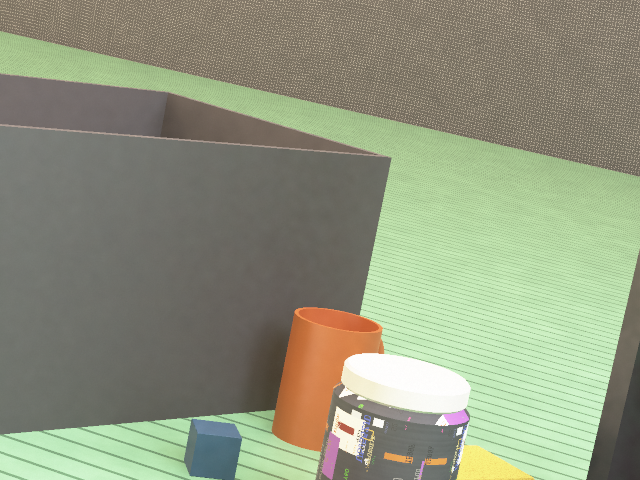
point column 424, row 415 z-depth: 37 inches
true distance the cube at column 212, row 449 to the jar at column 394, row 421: 8 inches
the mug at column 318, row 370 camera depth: 47 inches
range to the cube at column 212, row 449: 43 inches
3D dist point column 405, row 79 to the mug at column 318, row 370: 130 inches
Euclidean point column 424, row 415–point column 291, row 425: 11 inches
